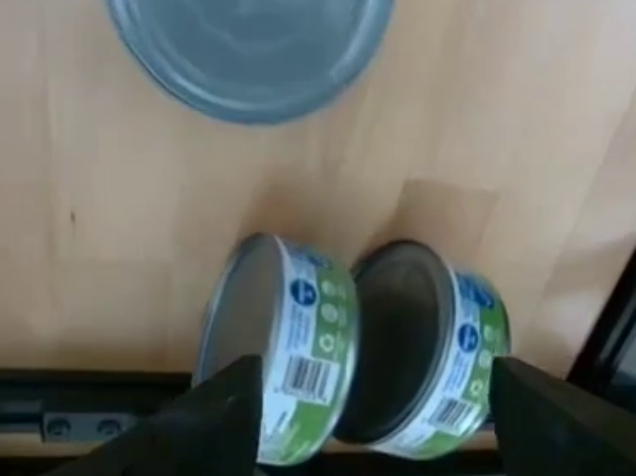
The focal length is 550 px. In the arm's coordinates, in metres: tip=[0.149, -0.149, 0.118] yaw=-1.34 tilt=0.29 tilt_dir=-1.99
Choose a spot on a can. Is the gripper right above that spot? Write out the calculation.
Can: pixel (281, 315)
Spot straight below the gripper: (262, 175)
Gap right in the picture: about -0.004 m
Gap up in the picture: about -0.027 m
Picture right, in the arm's axes = (cos(yaw), sin(yaw)) = (cos(-1.34), sin(-1.34)) = (0.229, -0.973)
Picture up, in the arm's axes = (-sin(yaw), cos(yaw)) = (0.973, 0.229)
Move = gap right * picture right + gap up * picture up = -0.004 * (0.229, -0.973) + (-0.027) * (0.973, 0.229) = (-0.027, -0.002) m
Goal = tip + move = (0.149, -0.149) + (-0.027, -0.002) = (0.122, -0.151) m
Distance to move = sqrt((-0.027)^2 + (-0.002)^2) = 0.027 m
Lined up (within 0.02 m)? 0.027 >= 0.02, so no
